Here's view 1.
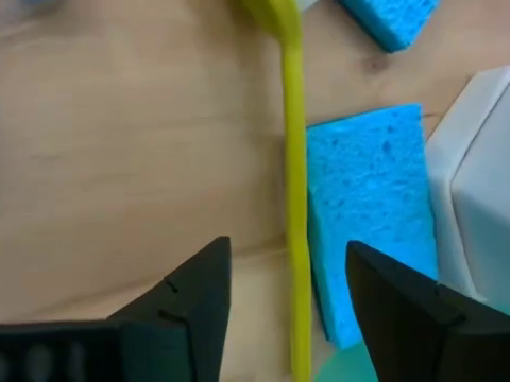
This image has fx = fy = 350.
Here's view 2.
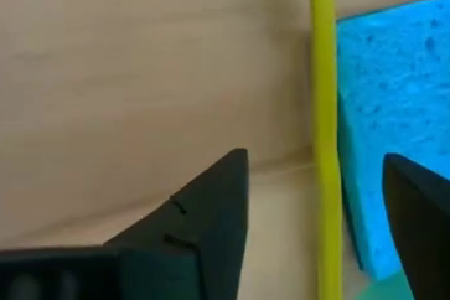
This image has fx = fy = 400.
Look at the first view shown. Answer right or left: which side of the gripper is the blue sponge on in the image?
right
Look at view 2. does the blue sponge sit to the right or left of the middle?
right
